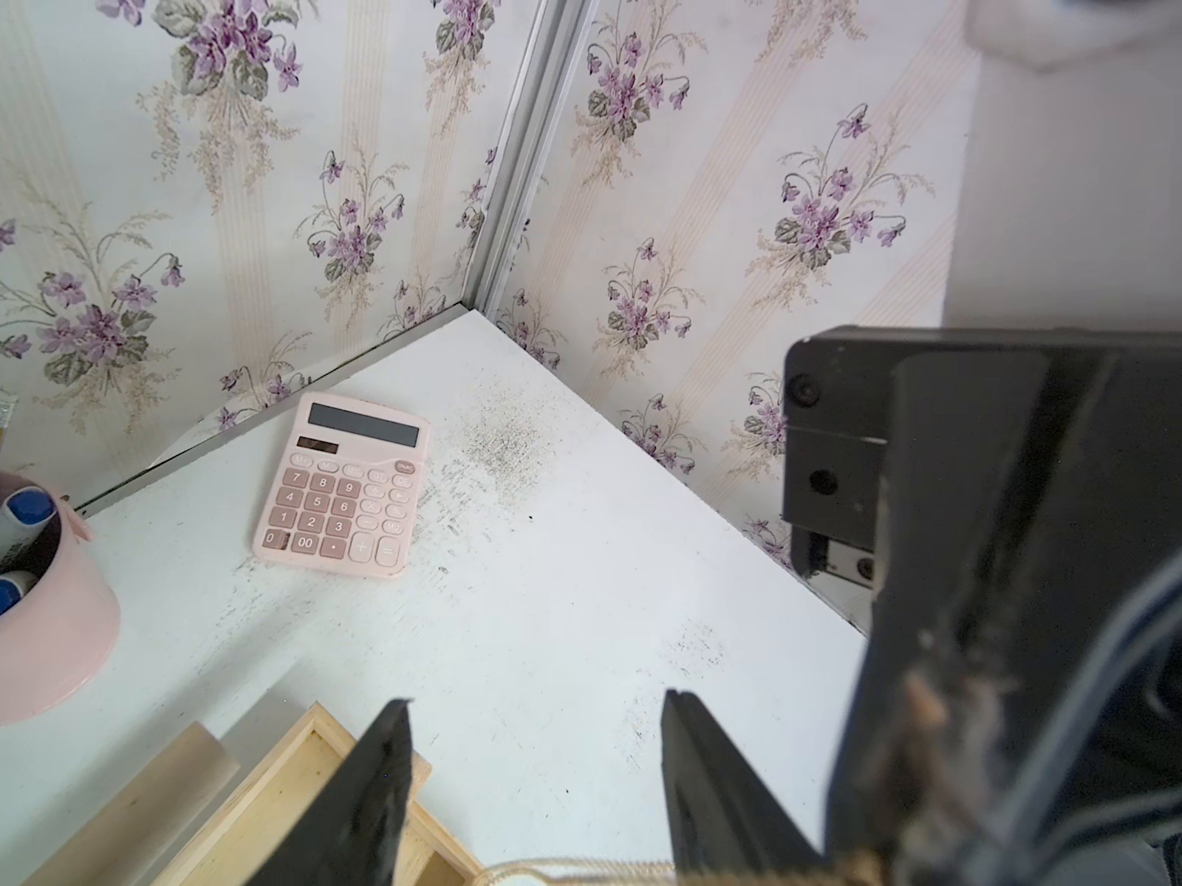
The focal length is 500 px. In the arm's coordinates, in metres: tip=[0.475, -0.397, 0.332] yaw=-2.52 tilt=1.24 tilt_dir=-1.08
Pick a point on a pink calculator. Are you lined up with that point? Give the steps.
Pink calculator: pixel (343, 492)
Where the gripper would land if lowered vertically: (368, 863)
Error right in the image ≈ -0.077 m
Error up in the image ≈ 0.233 m
Image right, in the arm's axes = (cos(yaw), sin(yaw)) = (cos(-2.52), sin(-2.52)) = (-0.813, -0.582)
Image up, in the arm's axes = (-sin(yaw), cos(yaw)) = (0.582, -0.813)
Move = error right × image right + error up × image up = -0.077 × (-0.813, -0.582) + 0.233 × (0.582, -0.813) = (0.198, -0.145) m
Goal = tip + move = (0.475, -0.397) + (0.198, -0.145) = (0.673, -0.542) m
Length of the move = √(0.198² + (-0.145)²) = 0.245 m
Lined up (within 0.02 m)? 0.245 ≥ 0.02, so no
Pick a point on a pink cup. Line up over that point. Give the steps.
Pink cup: pixel (29, 661)
Where the gripper would land if lowered vertically: (368, 863)
Error right in the image ≈ -0.196 m
Error up in the image ≈ 0.070 m
Image right, in the arm's axes = (cos(yaw), sin(yaw)) = (cos(-2.52), sin(-2.52)) = (-0.813, -0.582)
Image up, in the arm's axes = (-sin(yaw), cos(yaw)) = (0.582, -0.813)
Move = error right × image right + error up × image up = -0.196 × (-0.813, -0.582) + 0.070 × (0.582, -0.813) = (0.200, 0.057) m
Goal = tip + move = (0.475, -0.397) + (0.200, 0.057) = (0.675, -0.340) m
Length of the move = √(0.200² + 0.057²) = 0.208 m
Lined up to begin with (within 0.02 m)? 0.208 ≥ 0.02, so no
